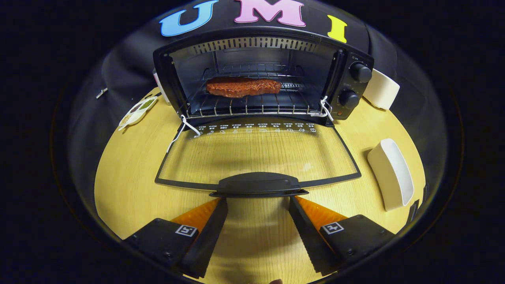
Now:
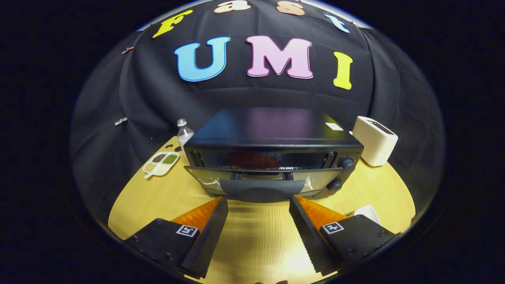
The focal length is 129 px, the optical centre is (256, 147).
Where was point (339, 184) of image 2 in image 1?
[355, 96]
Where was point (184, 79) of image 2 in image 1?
[166, 36]
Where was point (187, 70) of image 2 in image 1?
[170, 28]
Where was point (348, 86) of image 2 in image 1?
[344, 39]
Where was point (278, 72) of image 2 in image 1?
[268, 17]
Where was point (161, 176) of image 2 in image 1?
[135, 123]
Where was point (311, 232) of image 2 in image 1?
on the gripper
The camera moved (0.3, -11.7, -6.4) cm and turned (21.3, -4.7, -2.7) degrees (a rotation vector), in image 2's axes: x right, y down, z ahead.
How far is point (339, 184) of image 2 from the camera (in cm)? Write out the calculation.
Match in image 1: (355, 96)
Lens distortion: too large to triangulate
Depth by eye ≈ 22.4 cm
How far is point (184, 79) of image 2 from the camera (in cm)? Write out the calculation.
Match in image 1: (166, 36)
Lens distortion: too large to triangulate
Depth by eye ≈ 53.8 cm
